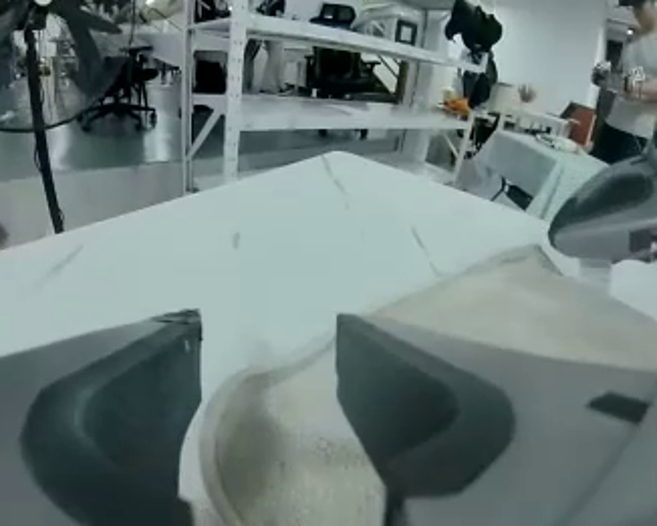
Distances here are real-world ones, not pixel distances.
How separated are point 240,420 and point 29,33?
1.044 meters

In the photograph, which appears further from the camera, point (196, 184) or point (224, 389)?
point (196, 184)

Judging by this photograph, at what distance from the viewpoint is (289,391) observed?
161mm

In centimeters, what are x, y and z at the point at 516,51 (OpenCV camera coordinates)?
(334.1, -321.1, 399.2)

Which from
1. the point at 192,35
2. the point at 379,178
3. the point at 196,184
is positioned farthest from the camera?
the point at 196,184

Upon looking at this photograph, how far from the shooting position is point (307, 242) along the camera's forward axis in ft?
0.894

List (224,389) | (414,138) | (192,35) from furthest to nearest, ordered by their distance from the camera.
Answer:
(414,138) → (192,35) → (224,389)

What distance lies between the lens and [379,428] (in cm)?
8.8

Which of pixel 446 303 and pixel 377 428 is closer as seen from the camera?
pixel 377 428

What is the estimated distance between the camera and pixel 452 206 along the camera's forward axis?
39.4cm

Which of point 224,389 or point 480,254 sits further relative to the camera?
point 480,254

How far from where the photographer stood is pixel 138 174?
1.335m

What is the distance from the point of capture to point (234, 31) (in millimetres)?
733

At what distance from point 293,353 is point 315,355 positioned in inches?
0.50

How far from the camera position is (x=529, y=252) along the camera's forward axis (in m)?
0.324

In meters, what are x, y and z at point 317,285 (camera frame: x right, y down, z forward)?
(-0.008, 0.017, 0.232)

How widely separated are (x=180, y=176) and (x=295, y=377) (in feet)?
5.364

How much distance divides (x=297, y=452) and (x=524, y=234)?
0.356 m

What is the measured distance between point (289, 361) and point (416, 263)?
0.501 ft

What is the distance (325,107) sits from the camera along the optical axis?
1410 millimetres

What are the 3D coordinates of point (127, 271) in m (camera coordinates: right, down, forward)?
(-0.142, 0.013, 0.194)

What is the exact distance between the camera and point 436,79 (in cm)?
226.5

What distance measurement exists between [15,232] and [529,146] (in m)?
2.691
